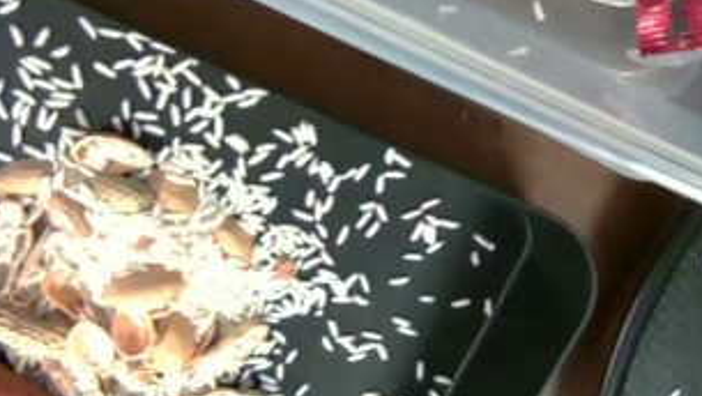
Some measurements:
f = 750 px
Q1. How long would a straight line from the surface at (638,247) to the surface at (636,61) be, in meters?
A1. Straight line: 0.067 meters.

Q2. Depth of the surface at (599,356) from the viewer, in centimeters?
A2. The camera is 26.3 centimeters from the surface at (599,356).

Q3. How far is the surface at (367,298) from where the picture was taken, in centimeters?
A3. It's about 25.2 centimeters away.

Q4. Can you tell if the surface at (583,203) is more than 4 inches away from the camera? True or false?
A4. True.

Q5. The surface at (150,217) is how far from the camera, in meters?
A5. 0.237 meters.

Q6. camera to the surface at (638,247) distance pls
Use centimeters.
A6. 25.0 centimeters from the camera.

